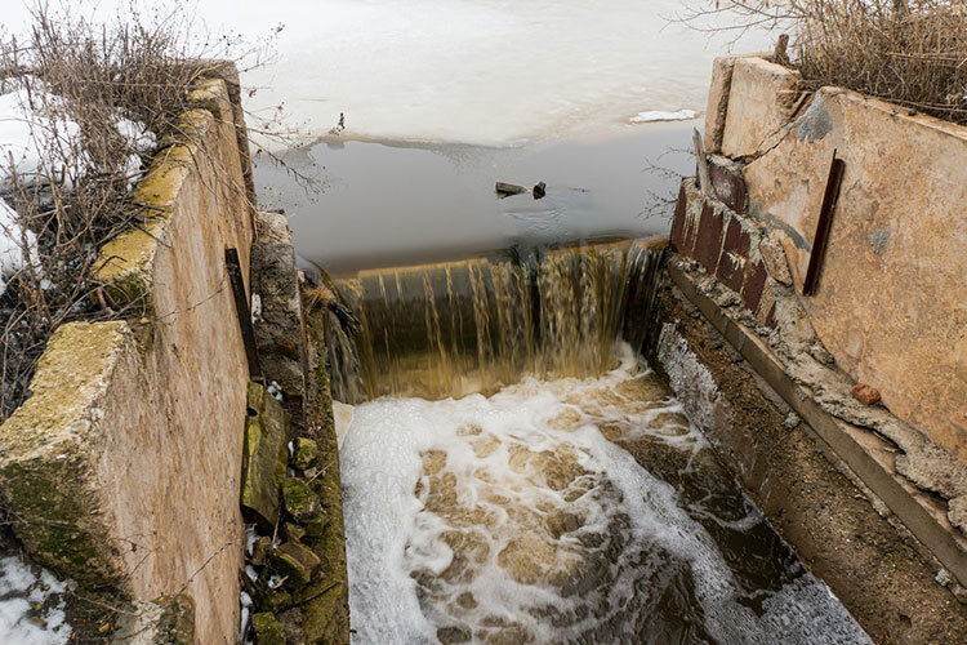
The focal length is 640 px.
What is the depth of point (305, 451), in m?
4.031
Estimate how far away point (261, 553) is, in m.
3.189
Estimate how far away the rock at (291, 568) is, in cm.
322.1
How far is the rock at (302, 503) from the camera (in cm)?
363.4
